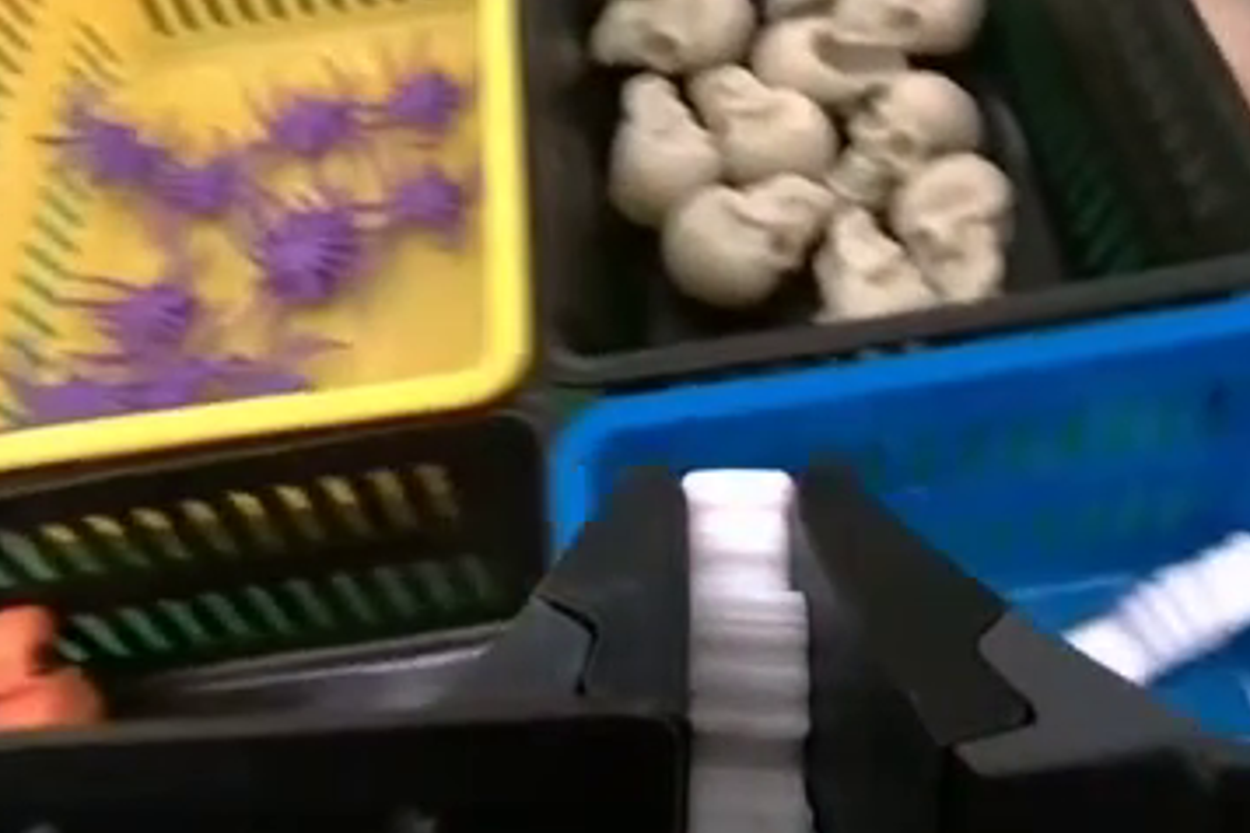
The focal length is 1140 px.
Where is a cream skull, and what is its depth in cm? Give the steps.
Pixel: (768, 120)
Edges: (718, 144), (810, 101)
Size in the image = sqrt((810 - 718)^2 + (144 - 101)^2) = 102 px
Real size: about 2.0 cm
Depth = focal length * real size / size in the image = 1140 * 2.0 / 102 = 22.4 cm
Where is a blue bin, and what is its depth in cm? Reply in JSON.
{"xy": [1080, 449], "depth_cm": 16.1}
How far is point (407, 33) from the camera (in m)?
0.260
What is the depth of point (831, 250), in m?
0.207
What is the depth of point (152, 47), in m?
0.261
